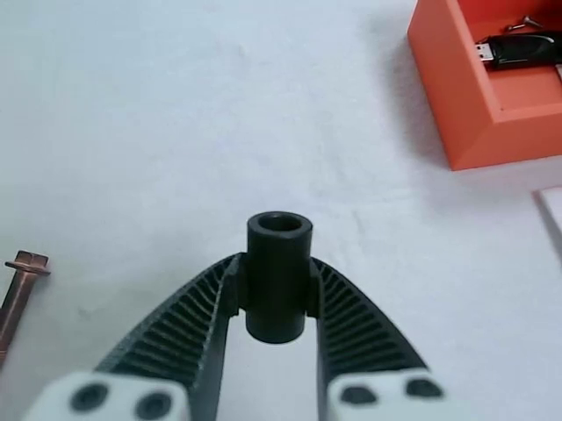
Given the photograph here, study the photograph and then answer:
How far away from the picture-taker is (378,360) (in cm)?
8.7

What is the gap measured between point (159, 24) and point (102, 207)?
0.439 feet

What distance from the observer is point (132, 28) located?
0.268 meters

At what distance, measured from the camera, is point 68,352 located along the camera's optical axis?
196mm

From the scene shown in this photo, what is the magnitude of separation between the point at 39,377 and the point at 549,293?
256 mm

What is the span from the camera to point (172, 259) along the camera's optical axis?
21.1 cm

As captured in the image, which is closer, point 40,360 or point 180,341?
point 180,341

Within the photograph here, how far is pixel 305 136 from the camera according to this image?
0.235 meters

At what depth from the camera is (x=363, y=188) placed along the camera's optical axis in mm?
223

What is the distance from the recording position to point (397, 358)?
8.8cm

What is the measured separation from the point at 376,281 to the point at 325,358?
12.1cm

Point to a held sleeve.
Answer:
(278, 264)

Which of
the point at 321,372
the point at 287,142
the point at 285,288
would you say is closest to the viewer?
the point at 321,372

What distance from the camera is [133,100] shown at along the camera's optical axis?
9.75 inches

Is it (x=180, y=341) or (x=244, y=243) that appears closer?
(x=180, y=341)

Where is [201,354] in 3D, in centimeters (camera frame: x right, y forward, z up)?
(-2.0, 9.0, -3.3)

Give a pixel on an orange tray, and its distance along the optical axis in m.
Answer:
(474, 113), 0.195 m

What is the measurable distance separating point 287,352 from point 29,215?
162 mm

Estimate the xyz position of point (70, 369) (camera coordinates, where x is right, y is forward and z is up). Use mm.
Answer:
(-106, 193, -77)
